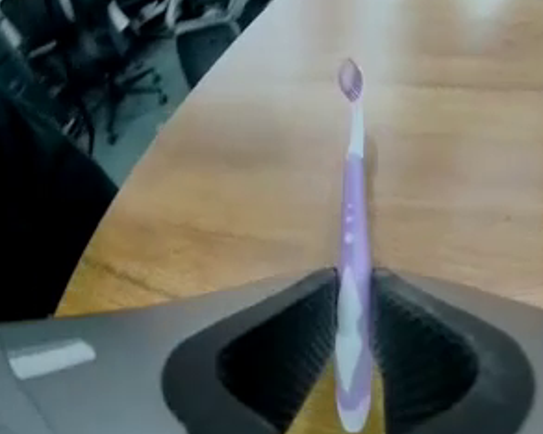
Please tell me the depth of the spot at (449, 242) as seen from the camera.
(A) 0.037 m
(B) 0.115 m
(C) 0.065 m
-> (B) 0.115 m
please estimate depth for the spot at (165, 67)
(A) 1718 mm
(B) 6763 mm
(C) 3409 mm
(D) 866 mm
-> (A) 1718 mm
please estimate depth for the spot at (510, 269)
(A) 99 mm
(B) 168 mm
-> (A) 99 mm
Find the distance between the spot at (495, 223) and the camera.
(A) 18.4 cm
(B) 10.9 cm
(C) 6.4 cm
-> (B) 10.9 cm
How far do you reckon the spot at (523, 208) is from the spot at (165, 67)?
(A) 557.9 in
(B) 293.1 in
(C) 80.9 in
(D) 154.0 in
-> (C) 80.9 in
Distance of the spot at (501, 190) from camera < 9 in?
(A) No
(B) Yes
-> (B) Yes
